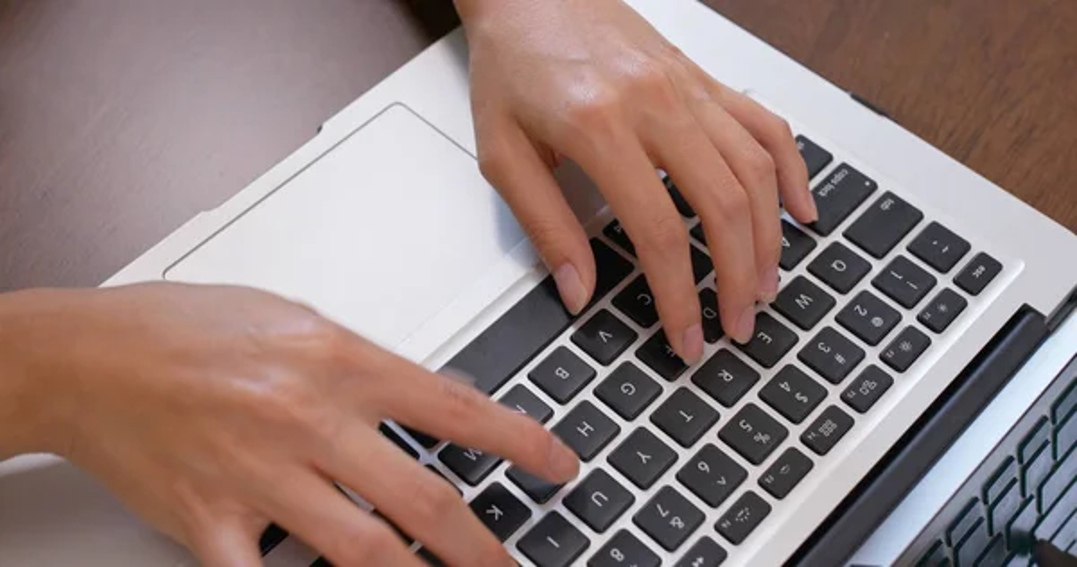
depth reading for the black keyboard key located at 530,325: 663 mm.
